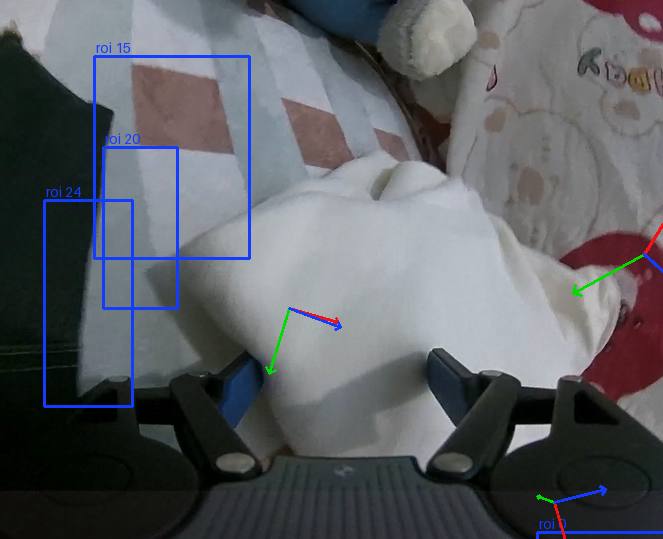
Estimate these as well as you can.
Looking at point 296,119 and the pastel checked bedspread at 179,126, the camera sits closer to the pastel checked bedspread at 179,126.
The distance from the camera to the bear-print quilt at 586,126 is 0.345 m.
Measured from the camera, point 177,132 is 0.192 m away.
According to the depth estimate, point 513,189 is 0.414 m from the camera.
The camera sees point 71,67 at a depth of 0.144 m.
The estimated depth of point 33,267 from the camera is 0.108 m.
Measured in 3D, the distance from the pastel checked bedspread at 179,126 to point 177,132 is 0.005 m.
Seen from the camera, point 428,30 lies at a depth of 0.319 m.
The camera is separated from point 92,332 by 0.125 m.
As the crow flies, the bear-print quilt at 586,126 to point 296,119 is 0.347 m.
